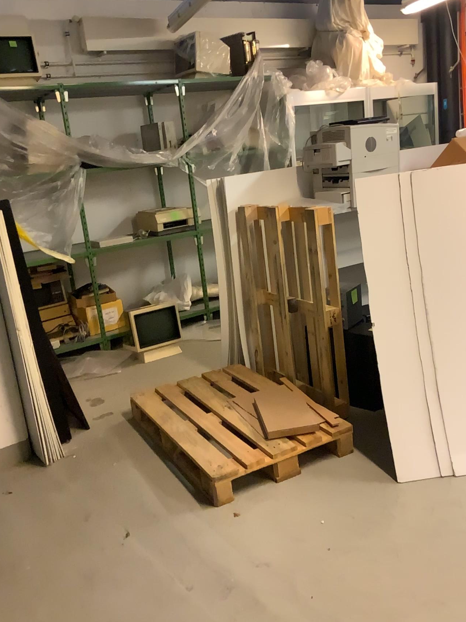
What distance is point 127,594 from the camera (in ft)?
7.15

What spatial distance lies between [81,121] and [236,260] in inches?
75.9

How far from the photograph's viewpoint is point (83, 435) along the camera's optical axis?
138 inches

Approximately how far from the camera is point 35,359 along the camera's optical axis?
3.07 metres

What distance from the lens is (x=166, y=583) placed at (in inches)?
86.9

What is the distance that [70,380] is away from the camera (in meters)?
4.35

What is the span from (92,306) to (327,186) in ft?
7.31

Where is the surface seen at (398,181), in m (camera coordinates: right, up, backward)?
(0.76, 0.60, -2.66)

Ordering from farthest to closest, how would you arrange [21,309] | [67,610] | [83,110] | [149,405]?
[83,110] → [149,405] → [21,309] → [67,610]

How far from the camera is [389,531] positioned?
7.64 feet

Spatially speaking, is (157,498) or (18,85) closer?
(157,498)

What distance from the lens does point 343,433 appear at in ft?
9.58

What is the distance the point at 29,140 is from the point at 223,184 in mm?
1651

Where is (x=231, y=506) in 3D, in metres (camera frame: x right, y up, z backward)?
(-0.01, -0.87, -2.61)

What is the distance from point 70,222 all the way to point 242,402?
227 centimetres

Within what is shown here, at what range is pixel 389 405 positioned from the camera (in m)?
2.69

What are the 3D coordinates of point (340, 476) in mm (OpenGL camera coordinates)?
(503, -771, -2738)

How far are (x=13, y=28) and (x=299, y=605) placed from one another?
4.38 metres

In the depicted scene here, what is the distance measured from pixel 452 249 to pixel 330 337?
0.86m

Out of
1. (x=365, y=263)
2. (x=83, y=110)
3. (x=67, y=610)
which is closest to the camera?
(x=67, y=610)

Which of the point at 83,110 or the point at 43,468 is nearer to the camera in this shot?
the point at 43,468

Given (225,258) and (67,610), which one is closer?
(67,610)

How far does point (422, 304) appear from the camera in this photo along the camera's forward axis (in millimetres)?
2712
